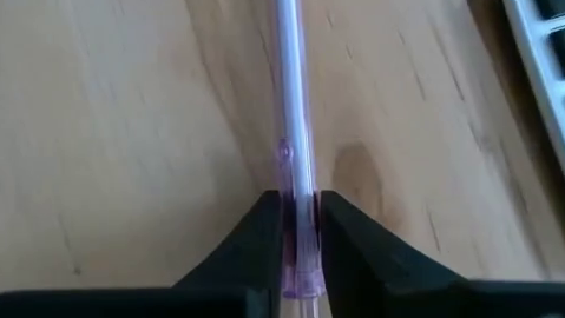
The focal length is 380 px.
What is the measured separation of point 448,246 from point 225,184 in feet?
0.21

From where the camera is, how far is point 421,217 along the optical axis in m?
0.11

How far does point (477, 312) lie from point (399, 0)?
9.7 cm

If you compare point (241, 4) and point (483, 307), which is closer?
point (483, 307)

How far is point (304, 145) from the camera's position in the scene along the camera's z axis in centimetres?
9.9

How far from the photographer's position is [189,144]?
0.09 m

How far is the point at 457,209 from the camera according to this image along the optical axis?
0.365 ft

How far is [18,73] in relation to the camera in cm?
8.3

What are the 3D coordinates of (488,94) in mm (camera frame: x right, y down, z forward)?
(63, -20, 117)

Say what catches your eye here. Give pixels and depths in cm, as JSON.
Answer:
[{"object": "translucent purple pen", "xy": [287, 107], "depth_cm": 9.9}, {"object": "barrel", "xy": [293, 207], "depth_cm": 9.8}]

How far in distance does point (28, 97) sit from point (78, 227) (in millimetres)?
32

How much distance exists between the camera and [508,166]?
0.12 meters

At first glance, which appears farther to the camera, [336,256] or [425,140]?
[425,140]

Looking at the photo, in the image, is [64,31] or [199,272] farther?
[64,31]

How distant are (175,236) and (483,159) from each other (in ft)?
0.29

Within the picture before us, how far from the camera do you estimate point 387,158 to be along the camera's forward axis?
0.11 meters

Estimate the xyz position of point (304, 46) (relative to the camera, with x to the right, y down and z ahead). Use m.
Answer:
(0.006, -0.030, 0.102)

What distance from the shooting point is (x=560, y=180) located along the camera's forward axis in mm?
122
